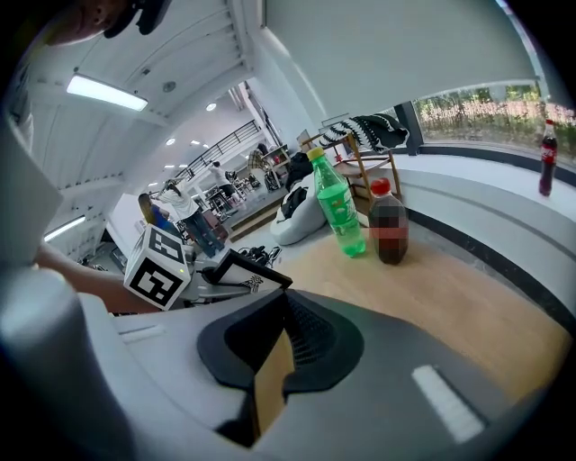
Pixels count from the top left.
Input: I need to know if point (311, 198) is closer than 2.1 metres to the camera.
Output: Yep.
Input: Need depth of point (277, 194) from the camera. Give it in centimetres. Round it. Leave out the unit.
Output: 277
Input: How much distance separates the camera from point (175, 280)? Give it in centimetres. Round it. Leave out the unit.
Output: 13
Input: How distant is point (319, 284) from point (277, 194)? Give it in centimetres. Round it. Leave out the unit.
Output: 261
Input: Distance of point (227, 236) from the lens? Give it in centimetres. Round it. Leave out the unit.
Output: 302
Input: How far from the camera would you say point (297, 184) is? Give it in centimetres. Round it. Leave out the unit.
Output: 177
